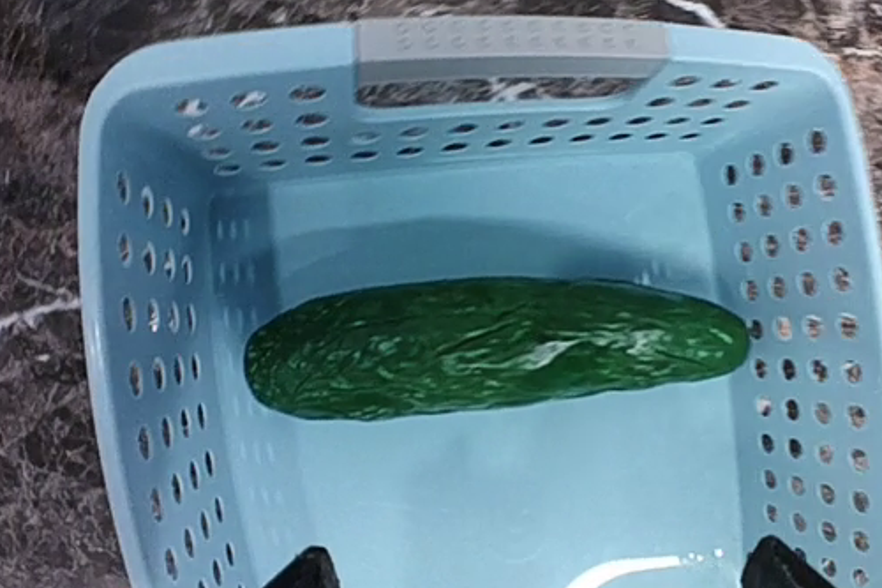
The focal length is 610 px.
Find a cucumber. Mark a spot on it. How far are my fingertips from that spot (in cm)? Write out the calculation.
Where the fingertips would meet: at (544, 577), depth ≈ 9.2 cm
Cucumber: at (477, 343), depth ≈ 17.1 cm
Ahead = object depth − fingertip depth = 17.1 − 9.2 = 7.9 cm
Right of the fingertips ≈ -1.7 cm
Down from the fingertips ≈ -2.9 cm
Straight-line distance = √(ahead² + right² + down²) = √(7.9² + (-1.7)² + (-2.9)²) = 8.6 cm
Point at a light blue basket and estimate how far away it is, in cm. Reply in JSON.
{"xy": [246, 191], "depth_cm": 19.0}
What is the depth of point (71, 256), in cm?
17.2
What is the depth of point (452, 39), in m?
0.133
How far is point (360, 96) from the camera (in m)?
0.146
